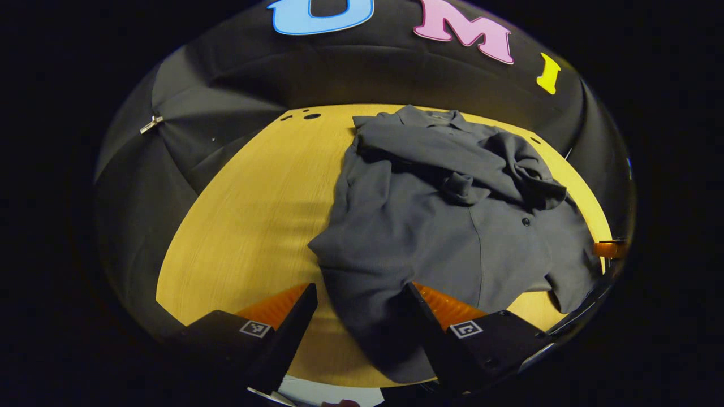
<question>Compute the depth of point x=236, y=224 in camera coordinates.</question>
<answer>The camera's distance to point x=236, y=224 comes out to 21.2 cm.</answer>
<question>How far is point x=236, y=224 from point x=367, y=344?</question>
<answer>The vector from point x=236, y=224 to point x=367, y=344 has a length of 23.2 cm.</answer>
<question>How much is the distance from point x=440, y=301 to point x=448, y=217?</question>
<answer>Measured point to point, point x=440, y=301 and point x=448, y=217 are 11.7 cm apart.</answer>
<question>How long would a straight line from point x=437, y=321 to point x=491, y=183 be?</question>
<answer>distance from point x=437, y=321 to point x=491, y=183 is roughly 20.9 cm</answer>
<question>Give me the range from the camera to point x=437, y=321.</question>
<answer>Looking through the camera, point x=437, y=321 is about 7.5 cm away.</answer>
